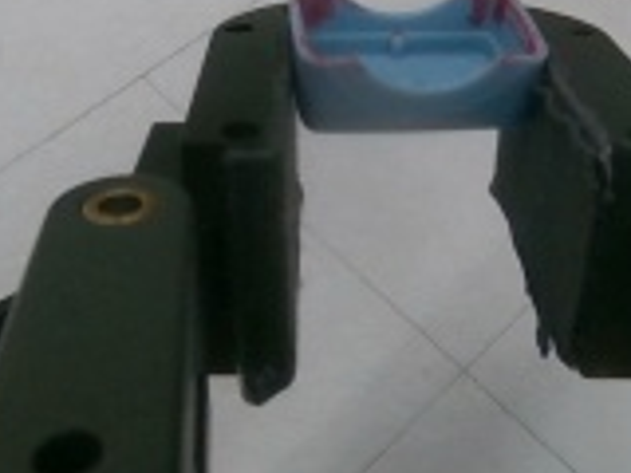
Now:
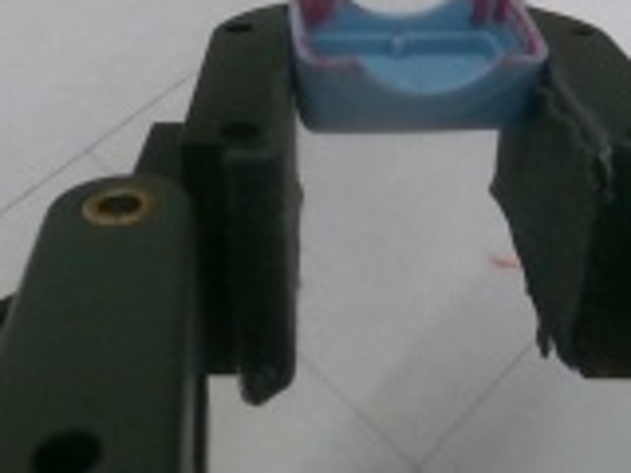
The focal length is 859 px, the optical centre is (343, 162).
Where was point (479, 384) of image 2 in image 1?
[521, 308]
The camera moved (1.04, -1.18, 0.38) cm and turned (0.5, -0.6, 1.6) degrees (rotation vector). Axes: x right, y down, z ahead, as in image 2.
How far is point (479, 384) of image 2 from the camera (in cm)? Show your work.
Match in image 1: (521, 308)
Lens distortion: small
Without the rotation = (521, 308) rotated by (-0.5, 0.6, -1.6) degrees = (535, 311)
Disparity in y = 311 − 384 = -73 px
Pixels from centre = 311 − 162 = 149 px
Depth = (focal length × move down − pixels from centre × move ahead) ÷ disparity = (859 × (-1.18) − 149 × 0.38) ÷ (-73) = (-1013.62 − 56.62) ÷ (-73) = -1070.24 ÷ (-73) = 14.7 cm
